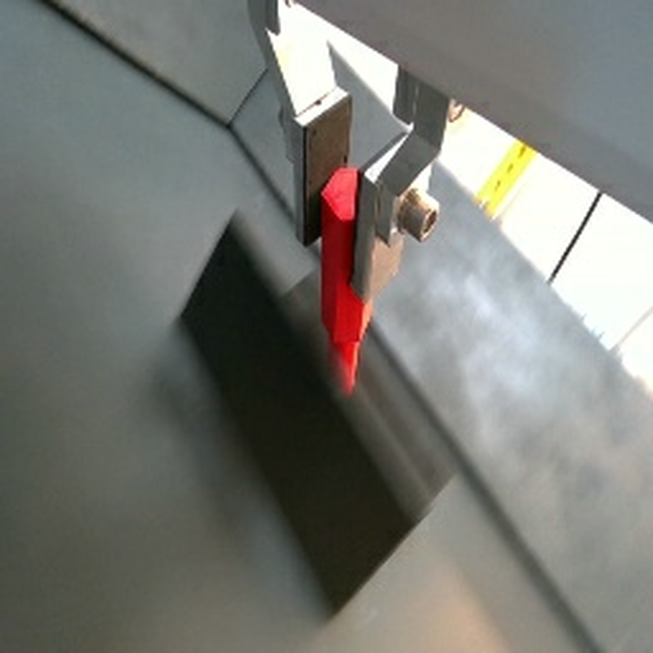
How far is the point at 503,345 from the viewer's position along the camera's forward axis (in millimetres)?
388

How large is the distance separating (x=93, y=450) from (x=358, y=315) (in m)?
0.095

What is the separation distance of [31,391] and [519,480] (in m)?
0.346

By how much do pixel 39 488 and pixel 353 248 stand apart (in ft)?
0.344

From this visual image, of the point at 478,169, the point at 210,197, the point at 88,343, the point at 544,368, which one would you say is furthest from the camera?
the point at 478,169

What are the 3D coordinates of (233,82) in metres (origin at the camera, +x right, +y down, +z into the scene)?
(-0.105, -0.227, 0.488)

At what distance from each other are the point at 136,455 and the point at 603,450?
38.5 centimetres

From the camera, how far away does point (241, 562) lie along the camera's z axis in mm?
131

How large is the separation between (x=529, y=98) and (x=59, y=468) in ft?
0.416

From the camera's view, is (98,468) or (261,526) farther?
(261,526)

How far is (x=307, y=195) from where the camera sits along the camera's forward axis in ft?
0.449

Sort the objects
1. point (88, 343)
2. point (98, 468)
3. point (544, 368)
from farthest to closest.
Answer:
point (544, 368)
point (88, 343)
point (98, 468)

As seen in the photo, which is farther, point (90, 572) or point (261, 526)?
point (261, 526)

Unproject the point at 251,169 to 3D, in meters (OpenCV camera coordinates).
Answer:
(-0.077, -0.137, 0.457)

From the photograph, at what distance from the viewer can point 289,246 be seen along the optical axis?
1.255 feet

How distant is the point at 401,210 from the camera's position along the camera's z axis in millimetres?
111

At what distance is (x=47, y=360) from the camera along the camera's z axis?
126mm

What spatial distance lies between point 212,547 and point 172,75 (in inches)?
15.67

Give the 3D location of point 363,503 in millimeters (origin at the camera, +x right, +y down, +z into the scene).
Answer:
(16, 46, 139)

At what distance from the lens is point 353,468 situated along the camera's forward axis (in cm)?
14.1

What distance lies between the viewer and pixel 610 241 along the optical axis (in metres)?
0.492

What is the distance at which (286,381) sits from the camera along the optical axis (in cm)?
15.6

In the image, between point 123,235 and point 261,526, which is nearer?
point 261,526
